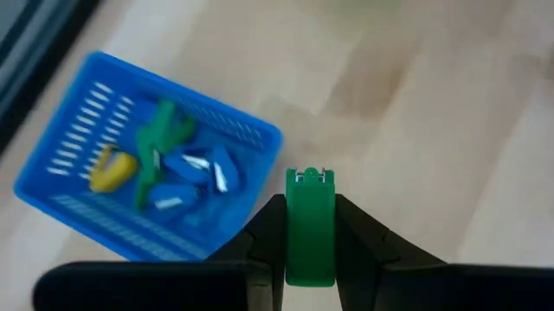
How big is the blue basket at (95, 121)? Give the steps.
Physical size ≈ 15.1 cm
Edges: (52, 118), (247, 215)
Size in pixels = √((247 − 52)² + (215 − 118)²) = 218 px
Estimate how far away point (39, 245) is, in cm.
23.8
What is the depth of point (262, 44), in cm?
24.4
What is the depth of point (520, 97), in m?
0.217
